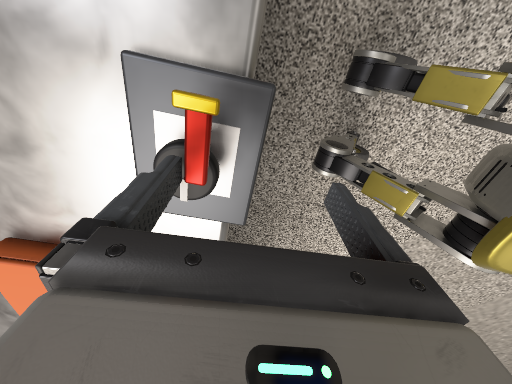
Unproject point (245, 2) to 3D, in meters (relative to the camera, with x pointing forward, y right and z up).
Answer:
(0.143, -0.007, 0.133)

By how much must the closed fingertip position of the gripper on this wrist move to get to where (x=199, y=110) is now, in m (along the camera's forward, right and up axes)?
(-0.041, -0.032, 0.037)

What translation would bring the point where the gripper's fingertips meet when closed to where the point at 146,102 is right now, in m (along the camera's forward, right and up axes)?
(0.014, -0.091, 0.065)

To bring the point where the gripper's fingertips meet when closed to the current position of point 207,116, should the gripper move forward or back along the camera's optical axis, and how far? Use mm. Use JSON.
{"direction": "back", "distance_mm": 33}

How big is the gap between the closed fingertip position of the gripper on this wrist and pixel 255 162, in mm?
44

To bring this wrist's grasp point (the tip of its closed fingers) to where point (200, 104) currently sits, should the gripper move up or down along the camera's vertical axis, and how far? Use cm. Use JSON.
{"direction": "up", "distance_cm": 3.9}

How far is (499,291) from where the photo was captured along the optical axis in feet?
5.619

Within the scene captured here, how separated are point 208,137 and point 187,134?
1.3 cm

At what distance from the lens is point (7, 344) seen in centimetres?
3.5

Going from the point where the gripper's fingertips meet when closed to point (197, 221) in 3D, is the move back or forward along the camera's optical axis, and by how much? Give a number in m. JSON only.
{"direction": "forward", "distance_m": 0.098}

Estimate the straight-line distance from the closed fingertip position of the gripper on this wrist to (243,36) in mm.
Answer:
110

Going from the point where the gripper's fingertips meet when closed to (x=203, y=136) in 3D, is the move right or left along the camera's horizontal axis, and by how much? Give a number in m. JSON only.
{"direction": "left", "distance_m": 0.034}

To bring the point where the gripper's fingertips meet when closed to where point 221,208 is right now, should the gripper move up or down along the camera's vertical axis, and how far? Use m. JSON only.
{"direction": "down", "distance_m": 0.026}

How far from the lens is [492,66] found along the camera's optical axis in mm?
876

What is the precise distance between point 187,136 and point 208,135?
0.51 inches

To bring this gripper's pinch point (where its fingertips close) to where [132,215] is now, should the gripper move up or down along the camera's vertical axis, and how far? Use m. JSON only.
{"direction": "down", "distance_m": 0.018}

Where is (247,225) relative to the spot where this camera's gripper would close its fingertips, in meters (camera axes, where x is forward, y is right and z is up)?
(1.232, -0.059, -0.237)

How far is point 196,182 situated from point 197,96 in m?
0.057

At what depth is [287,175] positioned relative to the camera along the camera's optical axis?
1.176 meters

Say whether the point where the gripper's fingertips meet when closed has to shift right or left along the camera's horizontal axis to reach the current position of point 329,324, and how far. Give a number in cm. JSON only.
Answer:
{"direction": "right", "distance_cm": 1.6}
